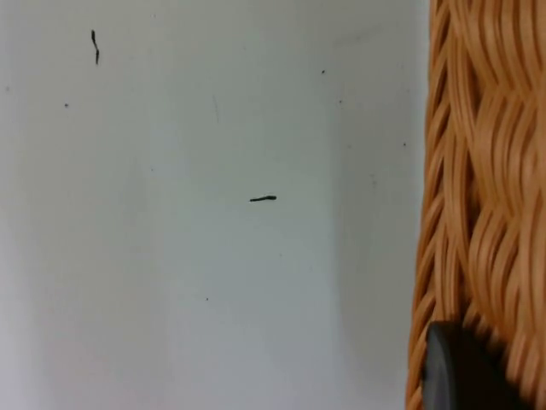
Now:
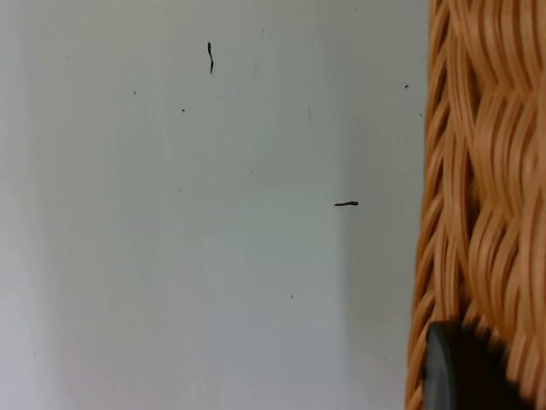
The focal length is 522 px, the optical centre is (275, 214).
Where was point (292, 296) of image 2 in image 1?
[207, 299]
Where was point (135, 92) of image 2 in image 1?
[9, 88]
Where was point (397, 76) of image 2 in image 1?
[313, 63]
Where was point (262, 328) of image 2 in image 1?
[175, 335]
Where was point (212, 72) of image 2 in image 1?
[98, 62]
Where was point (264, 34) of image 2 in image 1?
[158, 21]
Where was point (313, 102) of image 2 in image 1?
[219, 92]
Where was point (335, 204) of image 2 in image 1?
[251, 199]
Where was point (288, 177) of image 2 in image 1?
[196, 173]
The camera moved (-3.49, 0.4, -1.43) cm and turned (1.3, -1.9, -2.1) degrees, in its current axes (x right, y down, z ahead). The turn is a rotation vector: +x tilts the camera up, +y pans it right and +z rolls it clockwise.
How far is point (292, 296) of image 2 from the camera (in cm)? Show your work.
In image 1: (207, 299)
Lens distortion: small
Without the rotation = (207, 299) rotated by (-1.3, 1.9, 2.1) degrees = (221, 309)
Parallax in x = 221 - 292 = -71 px
Pixels from centre = 221 - 275 = -54 px
Depth = (focal length × move right - pixels from centre × move ahead) / parallax = (522 × (-3.49) - (-54) × (-1.43)) / (-71) = (-1821.78 - 77.22) / (-71) = -1899 / (-71) = 26.7 cm
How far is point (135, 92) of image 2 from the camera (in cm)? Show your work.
In image 1: (9, 88)
Lens distortion: small
Without the rotation = (9, 88) rotated by (-1.3, 1.9, 2.1) degrees = (36, 93)
Parallax in x = 36 - 135 = -99 px
Pixels from centre = 36 - 275 = -239 px
Depth = (focal length × move right - pixels from centre × move ahead) / parallax = (522 × (-3.49) - (-239) × (-1.43)) / (-99) = (-1821.78 - 341.77) / (-99) = -2163.55 / (-99) = 21.9 cm
